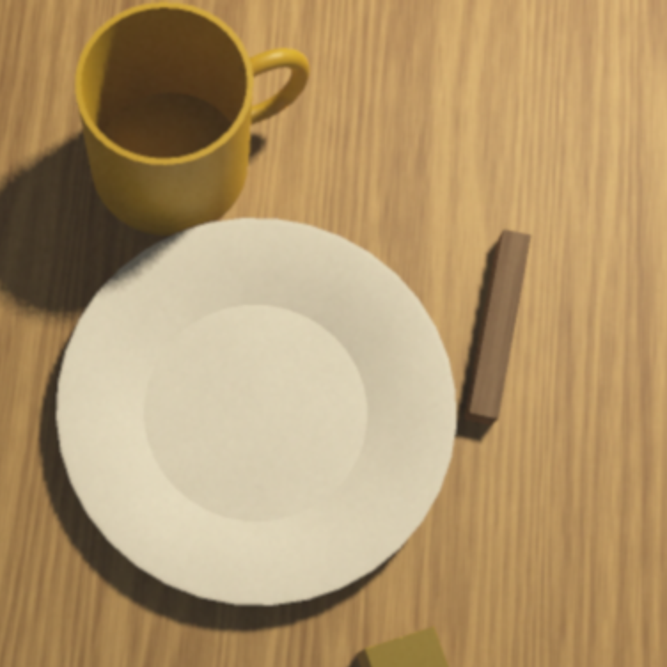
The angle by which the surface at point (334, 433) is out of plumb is 90 deg.
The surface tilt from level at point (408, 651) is 0 deg.
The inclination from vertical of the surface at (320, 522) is 69 deg.
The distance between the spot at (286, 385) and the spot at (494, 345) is 11.3 centimeters.
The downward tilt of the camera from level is 72 deg.
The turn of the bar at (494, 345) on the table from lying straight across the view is 79 deg.
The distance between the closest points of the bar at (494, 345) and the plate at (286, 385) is 0.8 centimeters.
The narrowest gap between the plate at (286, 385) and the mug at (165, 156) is 0.4 centimeters.
